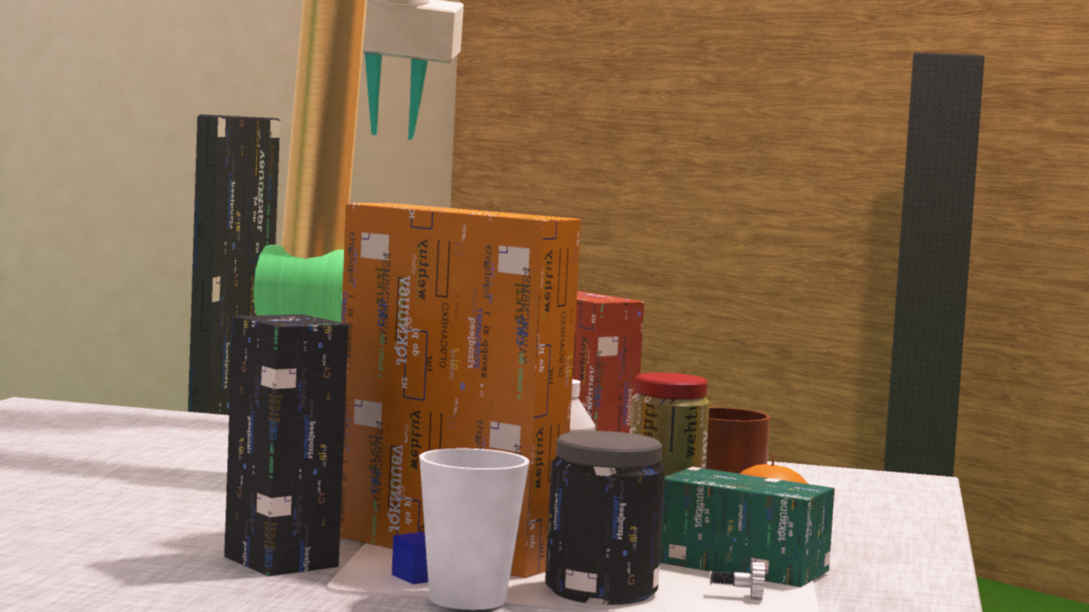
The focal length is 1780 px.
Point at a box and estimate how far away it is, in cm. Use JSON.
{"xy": [453, 356], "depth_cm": 145.4}
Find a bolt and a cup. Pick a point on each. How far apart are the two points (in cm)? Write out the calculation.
Bolt: pixel (744, 580), depth ~ 139.4 cm
Cup: pixel (470, 524), depth ~ 131.2 cm
Gap across the image ~ 21.7 cm
Depth gap = 139.4 - 131.2 = 8.2 cm
Total distance = sqrt(gap across the image**2 + depth gap**2) = sqrt(21.7**2 + 8.2**2) = 23.2 cm
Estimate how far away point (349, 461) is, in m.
1.522
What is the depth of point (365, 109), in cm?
534.5
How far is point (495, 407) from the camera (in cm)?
143.3
